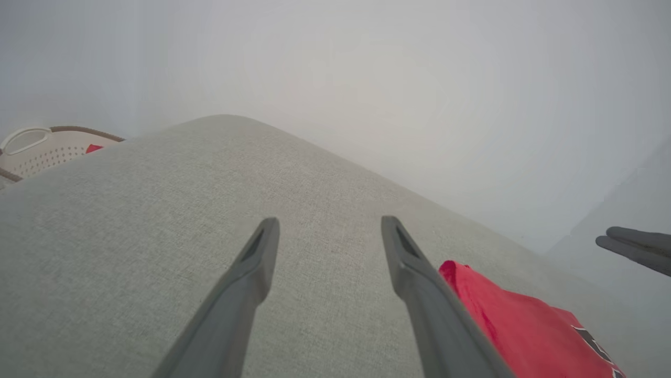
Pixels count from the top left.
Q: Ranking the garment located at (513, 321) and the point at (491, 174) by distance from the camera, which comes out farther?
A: Of the garment located at (513, 321) and the point at (491, 174), the one farther from the camera is the point at (491, 174).
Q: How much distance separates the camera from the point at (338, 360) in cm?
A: Looking through the camera, the point at (338, 360) is about 20.2 cm away.
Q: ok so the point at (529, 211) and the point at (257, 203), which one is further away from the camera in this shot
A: As for the point at (529, 211) and the point at (257, 203), the farther away is the point at (529, 211).
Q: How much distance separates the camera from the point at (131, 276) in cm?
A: From the lens, the point at (131, 276) is about 20.0 cm away.
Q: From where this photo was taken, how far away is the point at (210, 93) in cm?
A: In camera coordinates, the point at (210, 93) has a depth of 74.0 cm.
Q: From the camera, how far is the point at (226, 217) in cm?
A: Along the camera's viewing axis, the point at (226, 217) is 27.2 cm out.
